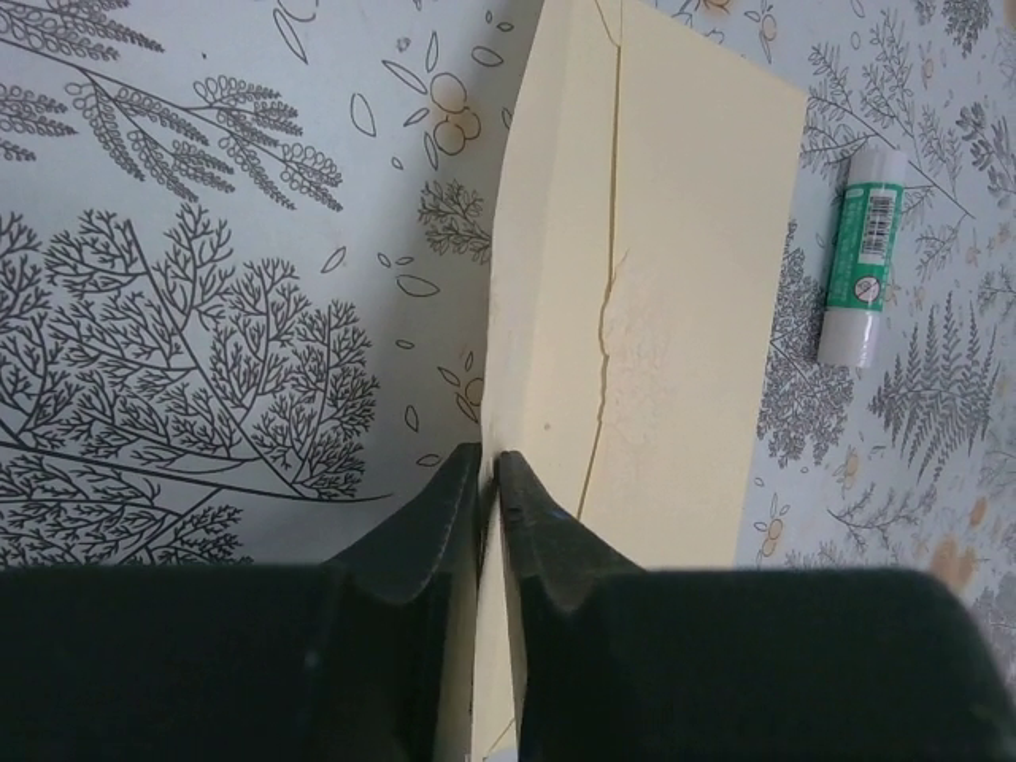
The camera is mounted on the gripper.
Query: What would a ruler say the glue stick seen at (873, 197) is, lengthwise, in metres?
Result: 0.081 metres.
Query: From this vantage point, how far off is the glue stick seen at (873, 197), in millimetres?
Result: 231 millimetres.
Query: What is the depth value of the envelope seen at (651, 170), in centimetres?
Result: 18.3 centimetres.
